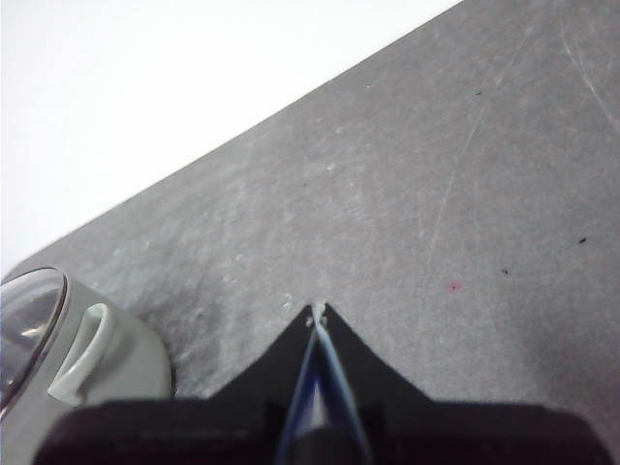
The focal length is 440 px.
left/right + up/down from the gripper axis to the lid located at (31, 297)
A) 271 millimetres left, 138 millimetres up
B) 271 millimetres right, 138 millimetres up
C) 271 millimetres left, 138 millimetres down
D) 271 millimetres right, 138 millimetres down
C
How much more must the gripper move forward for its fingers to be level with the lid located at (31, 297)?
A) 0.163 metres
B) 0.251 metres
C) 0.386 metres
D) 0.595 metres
B
